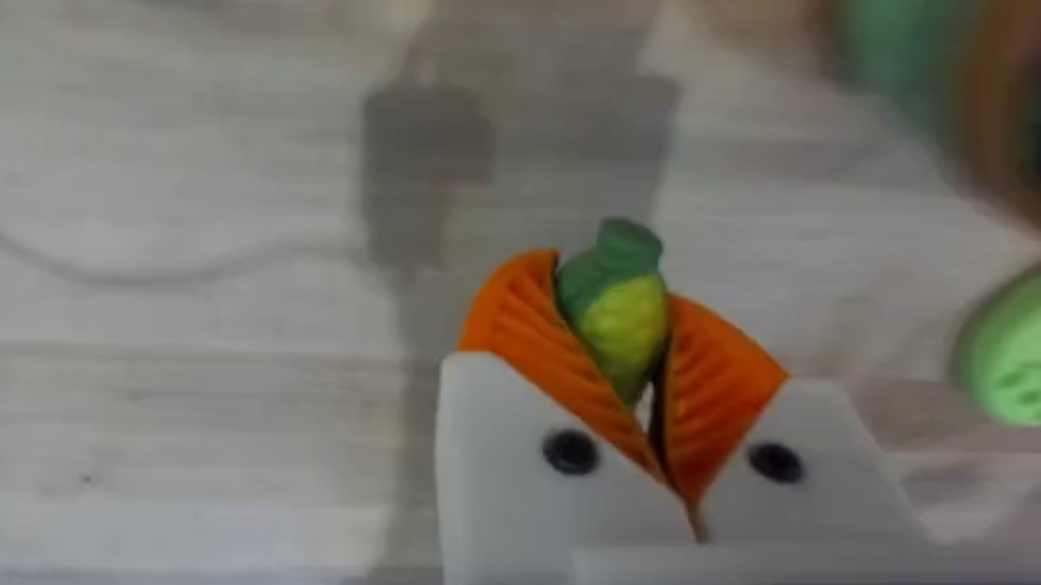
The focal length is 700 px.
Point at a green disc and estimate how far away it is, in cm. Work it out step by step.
Position in the image: (999, 348)
Edge pixels: (998, 294), (998, 421)
Span in pixels = 421 − 294 = 127 px
True span ≈ 5.8 cm
Depth = focal length × true span ÷ span in pixels = 700 × 5.8 ÷ 127 = 32.0 cm
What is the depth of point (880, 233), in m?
0.288
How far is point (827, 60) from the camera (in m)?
0.252
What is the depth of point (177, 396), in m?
0.296
